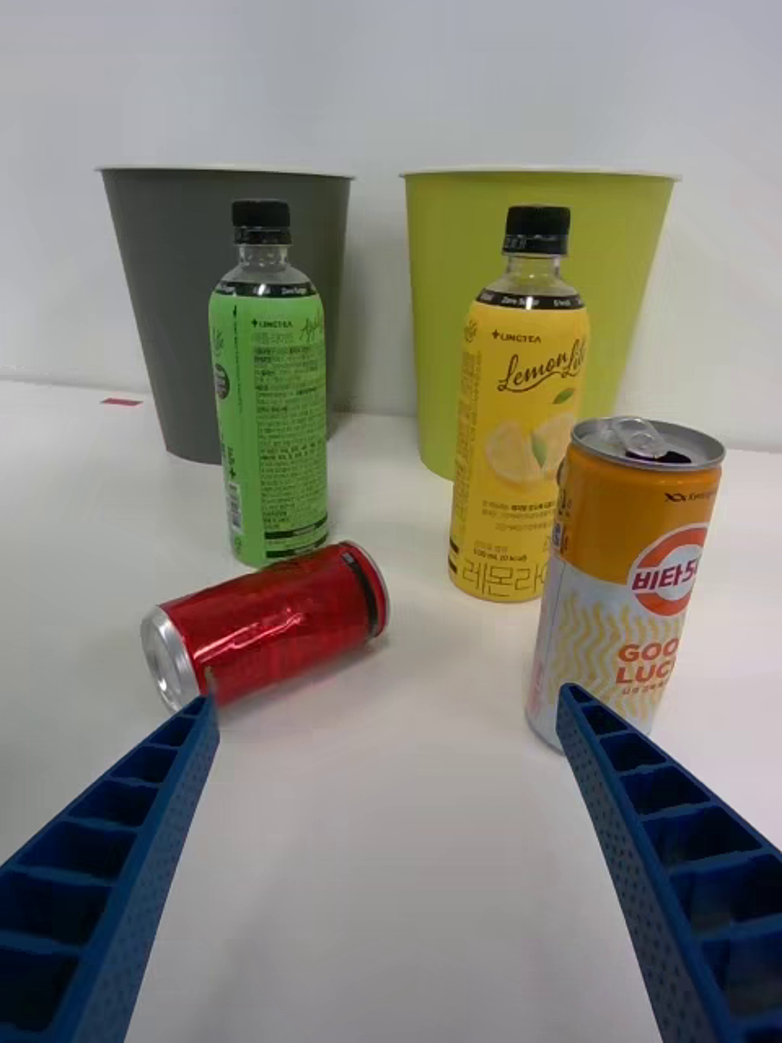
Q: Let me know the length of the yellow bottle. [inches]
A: 8.0 inches
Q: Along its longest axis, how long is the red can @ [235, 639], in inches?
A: 4.3 inches
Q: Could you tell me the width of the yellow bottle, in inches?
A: 2.3 inches
